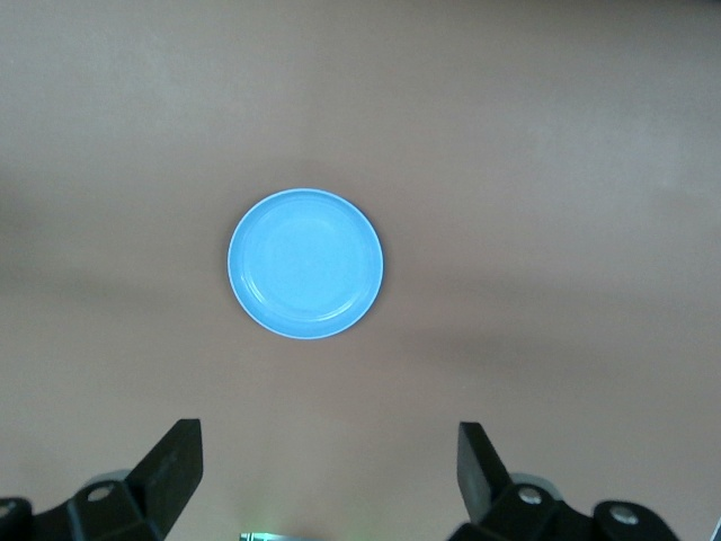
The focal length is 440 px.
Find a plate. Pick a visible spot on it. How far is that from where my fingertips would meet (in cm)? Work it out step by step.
Where the fingertips would meet: at (334, 431), depth ≈ 16.4 cm
Plate: at (304, 253), depth ≈ 57.2 cm
Forward = object depth − fingertip depth = 57.2 − 16.4 = 40.8 cm
Right of the fingertips ≈ -6.6 cm
Down from the fingertips ≈ -8.5 cm
Distance = √(forward² + right² + down²) = √(40.8² + (-6.6)² + (-8.5)²) = 42.2 cm
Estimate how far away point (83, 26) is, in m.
0.506
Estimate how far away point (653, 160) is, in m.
0.564
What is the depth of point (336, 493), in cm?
66.8
